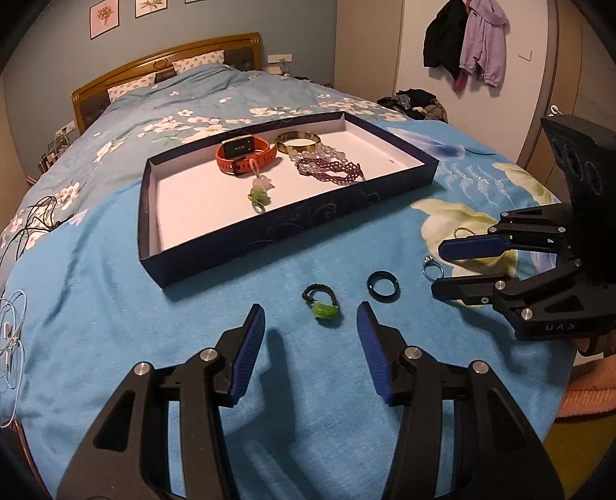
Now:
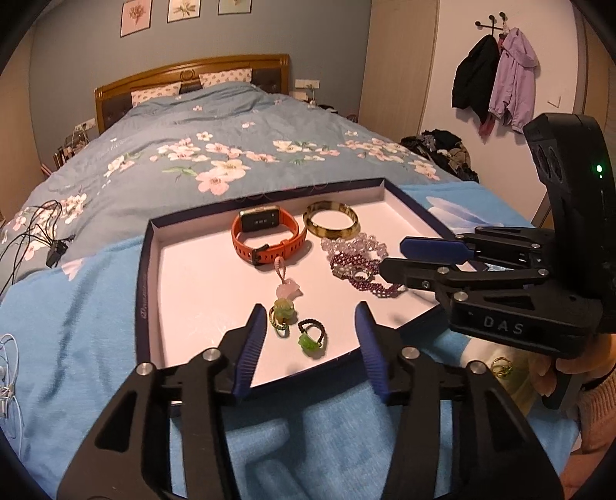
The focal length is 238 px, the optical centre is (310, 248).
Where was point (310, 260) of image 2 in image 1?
[281, 168]
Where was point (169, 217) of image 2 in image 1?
[164, 155]
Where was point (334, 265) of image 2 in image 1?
[299, 165]
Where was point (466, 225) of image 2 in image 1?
[425, 146]
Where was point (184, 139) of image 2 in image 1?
[166, 117]
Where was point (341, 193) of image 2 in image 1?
[306, 126]
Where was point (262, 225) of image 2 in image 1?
[240, 151]
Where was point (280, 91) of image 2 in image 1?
[253, 68]
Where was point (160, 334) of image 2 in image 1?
[158, 231]
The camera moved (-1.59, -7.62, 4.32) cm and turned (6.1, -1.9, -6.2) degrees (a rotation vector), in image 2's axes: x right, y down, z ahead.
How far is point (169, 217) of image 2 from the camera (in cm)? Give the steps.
In image 1: (164, 155)
Lens distortion: too large to triangulate
Depth ≈ 21.3 cm
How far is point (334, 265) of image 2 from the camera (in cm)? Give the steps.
In image 1: (299, 165)
Lens distortion: small
Corrected for the turn = (299, 165) rotated by (-6.1, 1.9, 6.2) degrees = (315, 192)
Disparity in y = 192 - 265 = -73 px
Pixels from centre = 192 - 248 = -56 px
Depth = (focal length · move down - pixels from centre · move ahead) / disparity = (238 · (-7.62) - (-56) · 4.32) / (-73) = (-1813.56 - (-241.92)) / (-73) = -1571.64 / (-73) = 21.5 cm
